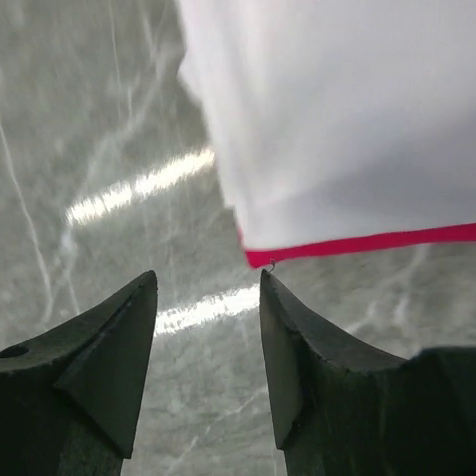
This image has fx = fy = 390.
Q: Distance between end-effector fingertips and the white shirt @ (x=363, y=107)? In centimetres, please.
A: 9.7 cm.
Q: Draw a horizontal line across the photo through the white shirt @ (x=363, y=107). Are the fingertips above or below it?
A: Below.
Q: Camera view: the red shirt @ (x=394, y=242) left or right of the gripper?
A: Right.
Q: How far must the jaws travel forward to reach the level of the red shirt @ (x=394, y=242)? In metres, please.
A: 0.044 m.
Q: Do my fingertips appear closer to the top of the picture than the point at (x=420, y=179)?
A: No.
